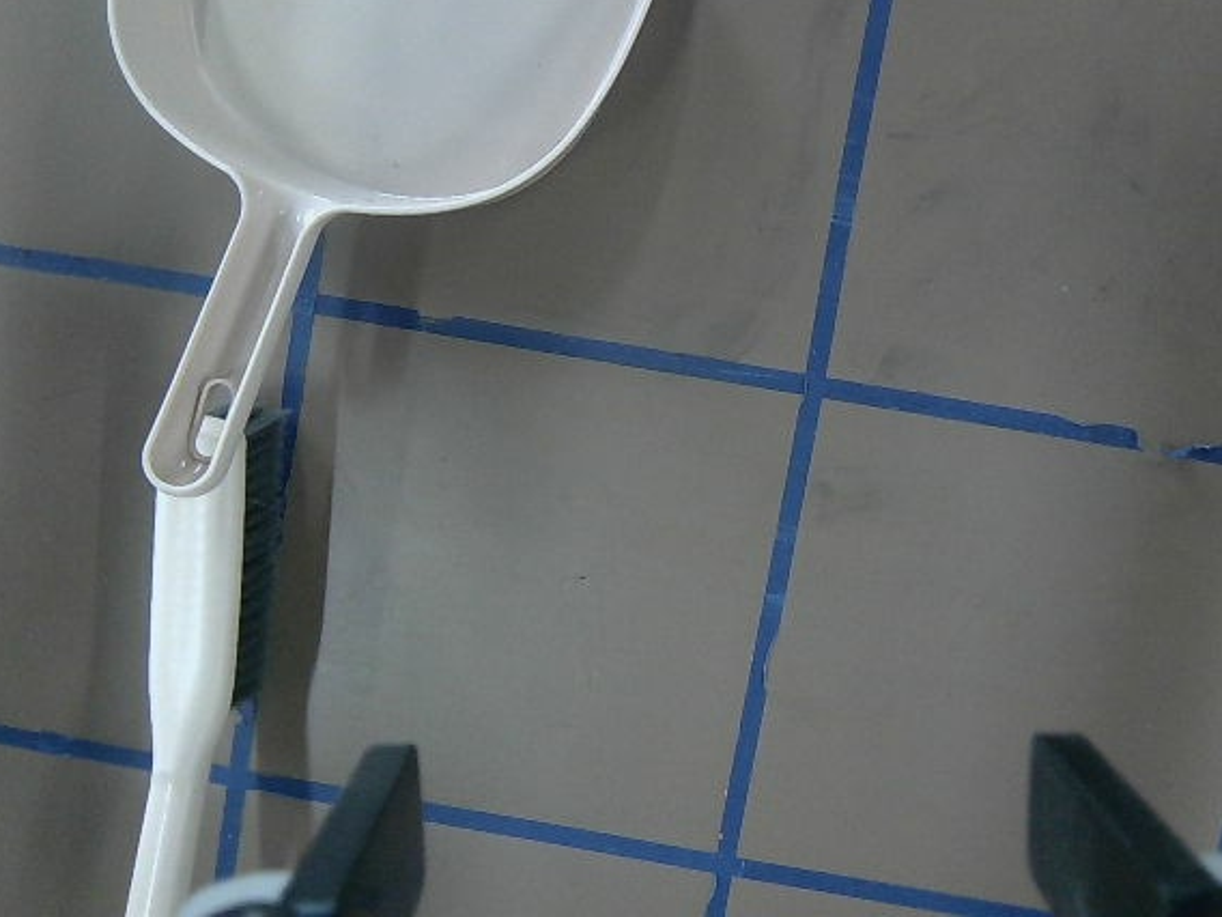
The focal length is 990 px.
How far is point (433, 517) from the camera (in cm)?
47.9
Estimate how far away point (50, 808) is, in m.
0.497
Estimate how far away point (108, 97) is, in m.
0.467
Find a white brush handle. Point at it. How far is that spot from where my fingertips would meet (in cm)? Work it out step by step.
Where the fingertips would meet: at (721, 767), depth ≈ 16.0 cm
White brush handle: at (199, 530), depth ≈ 42.7 cm
Ahead = object depth - fingertip depth = 42.7 - 16.0 = 26.7 cm
Right of the fingertips ≈ -20.6 cm
Down from the fingertips ≈ -0.1 cm
Distance = √(ahead² + right² + down²) = √(26.7² + (-20.6)² + (-0.1)²) = 33.7 cm
